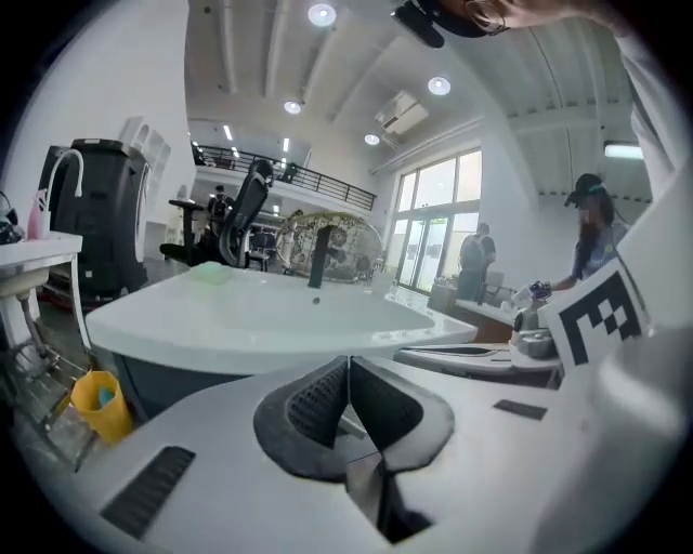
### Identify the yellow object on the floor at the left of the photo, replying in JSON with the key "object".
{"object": "bucket or bin"}

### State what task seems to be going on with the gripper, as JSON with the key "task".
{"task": "working at a bathroom sink with a hand-held gripper, exact task unclear"}

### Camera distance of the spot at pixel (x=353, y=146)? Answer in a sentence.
The camera is 5.13 metres from the spot at pixel (x=353, y=146).

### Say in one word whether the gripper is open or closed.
Closed

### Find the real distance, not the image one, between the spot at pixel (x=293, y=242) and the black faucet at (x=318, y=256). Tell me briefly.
approx 0.22 metres

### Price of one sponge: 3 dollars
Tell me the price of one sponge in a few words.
3 dollars

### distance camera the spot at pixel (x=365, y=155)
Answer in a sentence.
The depth is 5.45 metres.

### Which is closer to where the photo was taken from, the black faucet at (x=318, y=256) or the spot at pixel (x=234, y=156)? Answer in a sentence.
The black faucet at (x=318, y=256) is the nearer one.

